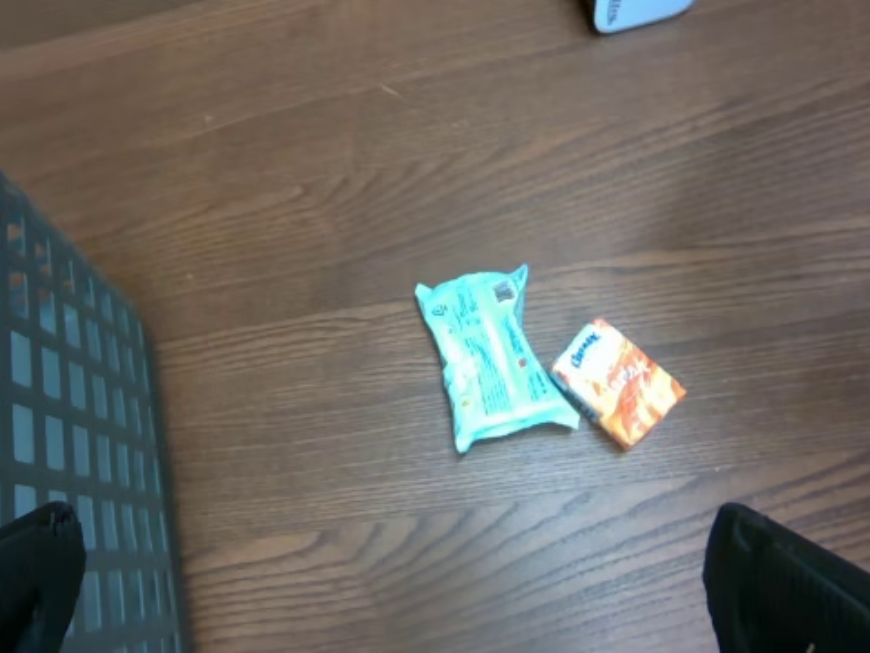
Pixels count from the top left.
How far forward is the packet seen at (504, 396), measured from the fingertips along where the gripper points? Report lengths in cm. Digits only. 26.1
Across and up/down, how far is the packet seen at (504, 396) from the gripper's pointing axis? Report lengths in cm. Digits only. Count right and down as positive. (8.0, 14.1)
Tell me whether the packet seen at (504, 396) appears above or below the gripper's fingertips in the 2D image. above
